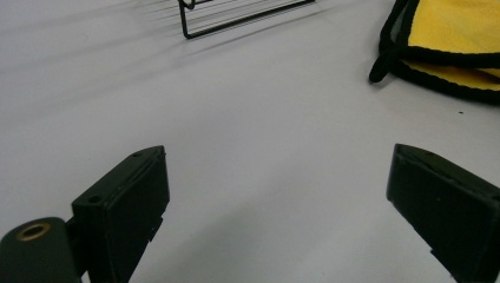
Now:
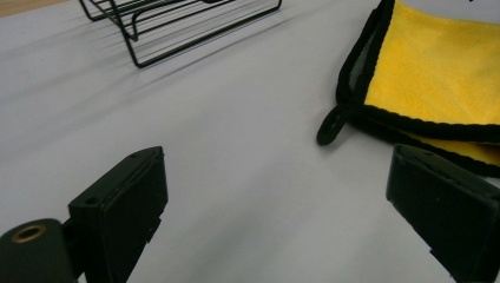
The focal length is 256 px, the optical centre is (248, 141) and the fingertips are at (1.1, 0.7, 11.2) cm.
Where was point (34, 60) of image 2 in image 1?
[91, 25]
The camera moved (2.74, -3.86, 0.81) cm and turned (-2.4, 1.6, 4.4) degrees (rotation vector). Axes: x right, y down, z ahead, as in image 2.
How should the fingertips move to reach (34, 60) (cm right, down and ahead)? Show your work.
Match in image 1: (91, 25)
Lens distortion: small
Corrected for the turn = (91, 25) rotated by (2.4, -1.6, -4.4) degrees = (69, 23)
Parallax in y = 23 − 60 = -37 px
Pixels from centre = 23 − 141 = -118 px
Depth = (focal length × move down − pixels from centre × move ahead) / parallax = (256 × (-3.86) − (-118) × 0.81) / (-37) = (-988.16 − (-95.58)) / (-37) = -892.58 / (-37) = 24.1 cm
Right of the camera ≈ -20.4 cm
Down from the camera ≈ -7.7 cm
Offset = (right, down, depth) − fingertips = (-20.4, -7.7, 24.1) − (1.1, 0.7, 11.2) = (-21.5, -8.4, 12.9) cm
Is that point where the fingertips would close? no
